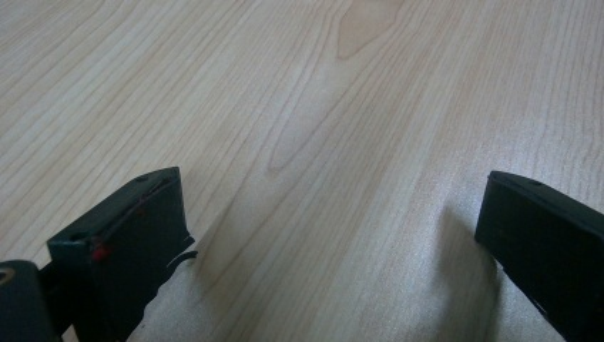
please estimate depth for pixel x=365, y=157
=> ~11.0 cm
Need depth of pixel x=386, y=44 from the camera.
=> ~13.2 cm
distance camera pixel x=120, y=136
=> ~12.1 cm
